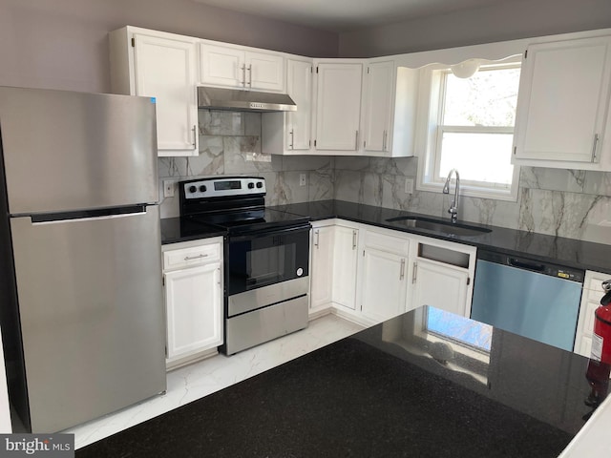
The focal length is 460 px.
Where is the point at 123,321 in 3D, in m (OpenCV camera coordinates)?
(-0.99, 0.50, 2.47)

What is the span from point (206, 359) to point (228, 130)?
1.75m

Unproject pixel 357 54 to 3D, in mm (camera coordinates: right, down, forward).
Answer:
(475, -1591, 4164)

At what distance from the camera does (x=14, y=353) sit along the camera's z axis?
8.03 ft

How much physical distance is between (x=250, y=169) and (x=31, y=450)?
2822 mm

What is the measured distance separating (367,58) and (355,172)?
1.01 meters

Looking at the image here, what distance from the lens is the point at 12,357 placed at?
103 inches

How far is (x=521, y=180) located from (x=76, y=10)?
3.14 metres

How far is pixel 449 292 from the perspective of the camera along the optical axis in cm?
310

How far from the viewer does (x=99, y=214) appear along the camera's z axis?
7.57ft

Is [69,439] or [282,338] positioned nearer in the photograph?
[69,439]

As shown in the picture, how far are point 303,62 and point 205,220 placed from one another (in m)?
1.49

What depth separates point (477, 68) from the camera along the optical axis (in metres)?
3.35

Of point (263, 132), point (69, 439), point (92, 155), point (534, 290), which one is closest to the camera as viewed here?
point (69, 439)

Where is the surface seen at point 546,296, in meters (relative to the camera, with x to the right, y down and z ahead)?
(1.37, 0.38, 2.59)

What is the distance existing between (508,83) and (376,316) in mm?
2014

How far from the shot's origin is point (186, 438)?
96cm

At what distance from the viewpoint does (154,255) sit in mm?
2527

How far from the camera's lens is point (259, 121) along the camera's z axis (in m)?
3.81

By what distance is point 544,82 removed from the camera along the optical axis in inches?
110

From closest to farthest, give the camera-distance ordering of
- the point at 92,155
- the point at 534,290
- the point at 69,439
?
the point at 69,439 → the point at 92,155 → the point at 534,290

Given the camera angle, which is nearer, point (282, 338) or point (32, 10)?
point (32, 10)
